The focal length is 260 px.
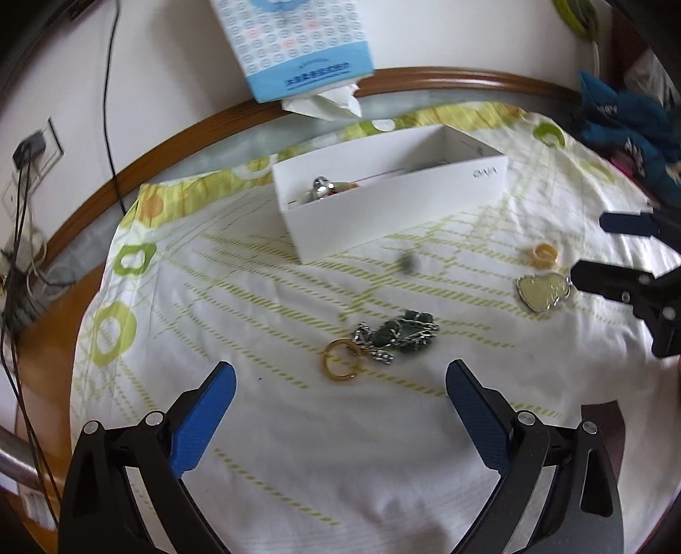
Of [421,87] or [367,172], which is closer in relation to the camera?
[367,172]

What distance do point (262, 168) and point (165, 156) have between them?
0.150 meters

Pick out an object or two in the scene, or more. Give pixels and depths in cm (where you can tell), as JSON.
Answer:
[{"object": "pale gourd pendant", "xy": [542, 291], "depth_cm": 13.0}, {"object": "gold ring", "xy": [340, 366]}, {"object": "cream ring", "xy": [544, 255]}, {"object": "white box", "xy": [396, 217], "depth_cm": 17.8}, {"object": "silver ring", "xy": [320, 186]}]

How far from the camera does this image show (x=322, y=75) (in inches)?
8.99

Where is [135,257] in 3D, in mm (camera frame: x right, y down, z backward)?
(-235, -37, -231)

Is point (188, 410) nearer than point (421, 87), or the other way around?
point (188, 410)

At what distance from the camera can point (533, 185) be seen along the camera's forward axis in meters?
0.204

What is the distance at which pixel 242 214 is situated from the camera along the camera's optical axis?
0.248 meters

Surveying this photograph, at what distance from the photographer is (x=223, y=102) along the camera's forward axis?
0.275 meters

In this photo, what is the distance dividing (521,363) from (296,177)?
227mm

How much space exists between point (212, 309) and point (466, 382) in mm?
167

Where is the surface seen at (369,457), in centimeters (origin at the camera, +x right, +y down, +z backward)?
(1.2, 7.4, -9.8)

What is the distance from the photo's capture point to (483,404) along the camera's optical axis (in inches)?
2.93

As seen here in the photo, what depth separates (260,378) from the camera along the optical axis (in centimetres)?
13.5

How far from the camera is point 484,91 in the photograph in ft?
1.021

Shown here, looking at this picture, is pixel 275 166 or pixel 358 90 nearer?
pixel 275 166

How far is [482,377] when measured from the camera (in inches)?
4.35

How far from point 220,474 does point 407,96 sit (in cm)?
48.6
